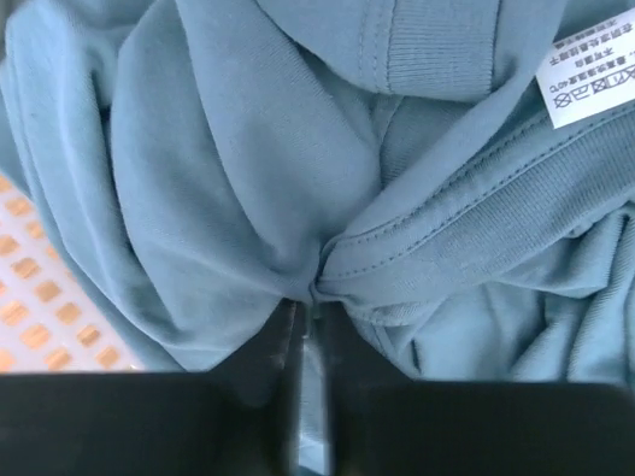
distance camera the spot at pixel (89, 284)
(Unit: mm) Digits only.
162
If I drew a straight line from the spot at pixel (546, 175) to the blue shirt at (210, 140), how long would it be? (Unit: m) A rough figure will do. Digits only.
0.08
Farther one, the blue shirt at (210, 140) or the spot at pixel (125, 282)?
spot at pixel (125, 282)
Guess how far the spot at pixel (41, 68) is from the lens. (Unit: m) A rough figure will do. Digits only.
0.14
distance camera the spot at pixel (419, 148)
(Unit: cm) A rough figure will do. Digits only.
12
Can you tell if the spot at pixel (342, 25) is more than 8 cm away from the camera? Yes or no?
yes
